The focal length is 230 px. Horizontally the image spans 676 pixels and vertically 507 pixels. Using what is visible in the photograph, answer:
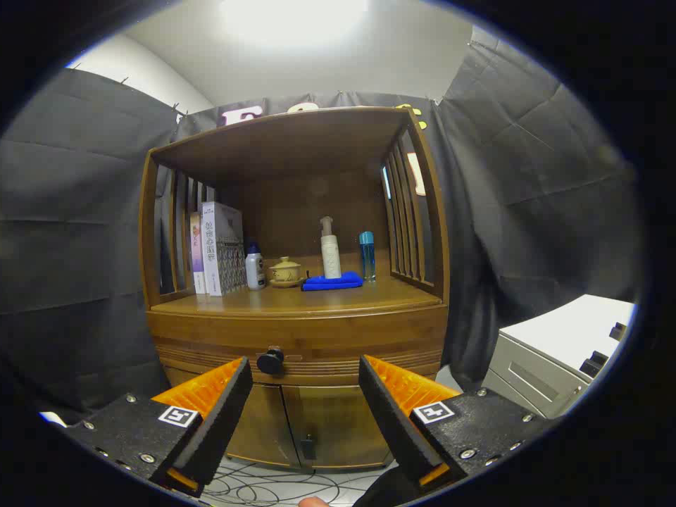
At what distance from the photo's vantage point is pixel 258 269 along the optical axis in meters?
0.55

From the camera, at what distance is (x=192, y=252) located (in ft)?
1.62

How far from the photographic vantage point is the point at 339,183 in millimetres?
678

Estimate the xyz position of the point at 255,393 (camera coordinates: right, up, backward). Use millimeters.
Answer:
(-132, -282, -312)

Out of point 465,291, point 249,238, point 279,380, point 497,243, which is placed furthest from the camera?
point 465,291

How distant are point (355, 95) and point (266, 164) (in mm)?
1204

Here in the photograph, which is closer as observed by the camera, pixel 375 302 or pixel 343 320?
pixel 343 320

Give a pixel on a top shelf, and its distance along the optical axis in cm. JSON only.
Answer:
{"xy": [289, 138], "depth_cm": 41.6}

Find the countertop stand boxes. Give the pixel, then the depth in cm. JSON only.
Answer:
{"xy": [215, 248], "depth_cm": 46.1}

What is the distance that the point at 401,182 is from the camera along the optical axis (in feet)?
1.54

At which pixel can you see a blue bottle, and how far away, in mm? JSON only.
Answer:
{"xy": [367, 255], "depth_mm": 584}

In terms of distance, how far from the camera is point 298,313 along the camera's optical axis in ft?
1.09

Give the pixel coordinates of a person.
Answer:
[313, 502]

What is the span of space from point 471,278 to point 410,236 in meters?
0.84

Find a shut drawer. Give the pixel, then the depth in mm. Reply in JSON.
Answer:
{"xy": [330, 339], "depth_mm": 319}

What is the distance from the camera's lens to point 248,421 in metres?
0.31

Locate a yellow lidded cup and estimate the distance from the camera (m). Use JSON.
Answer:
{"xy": [285, 270], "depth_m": 0.546}

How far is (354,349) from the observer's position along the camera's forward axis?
0.32 m

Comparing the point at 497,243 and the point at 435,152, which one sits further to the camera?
the point at 435,152

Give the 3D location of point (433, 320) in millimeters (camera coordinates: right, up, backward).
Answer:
(150, -114, -320)

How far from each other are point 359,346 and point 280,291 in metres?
0.26

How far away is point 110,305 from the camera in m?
0.55

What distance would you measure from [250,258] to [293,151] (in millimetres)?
317
